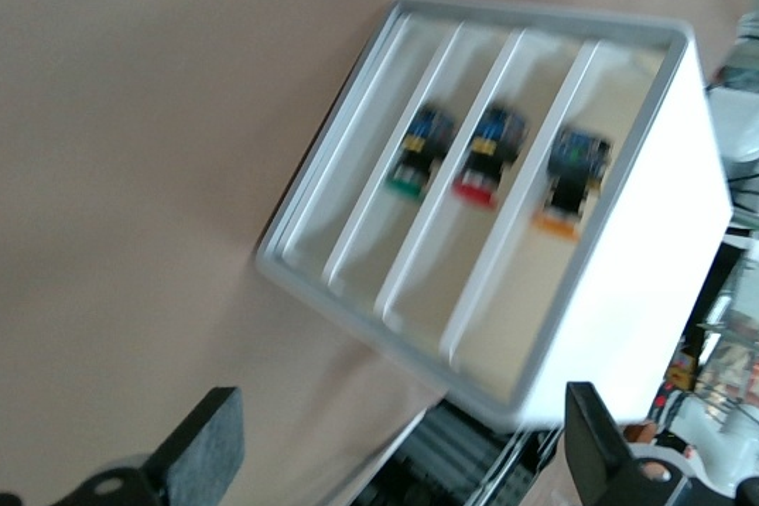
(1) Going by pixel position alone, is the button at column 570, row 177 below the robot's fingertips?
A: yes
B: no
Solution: B: no
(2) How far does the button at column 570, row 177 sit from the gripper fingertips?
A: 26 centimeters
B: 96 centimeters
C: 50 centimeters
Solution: A: 26 centimeters
